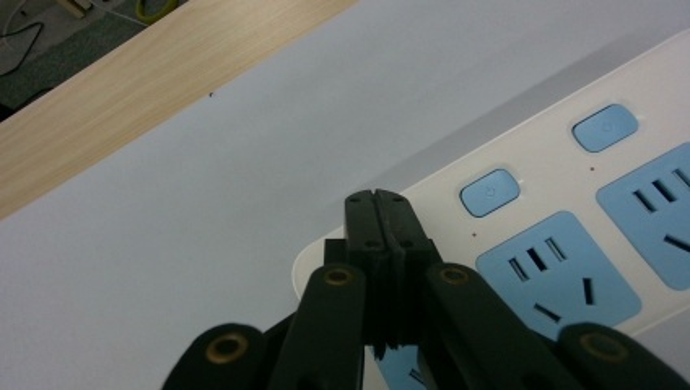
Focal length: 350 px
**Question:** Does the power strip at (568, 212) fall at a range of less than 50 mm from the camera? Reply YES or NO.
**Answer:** NO

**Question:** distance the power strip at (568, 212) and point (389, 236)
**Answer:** ~6.4 cm

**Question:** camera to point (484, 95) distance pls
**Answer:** ~15.8 cm

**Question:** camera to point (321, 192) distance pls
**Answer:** ~16.3 cm

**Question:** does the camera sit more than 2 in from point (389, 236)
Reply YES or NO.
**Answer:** YES

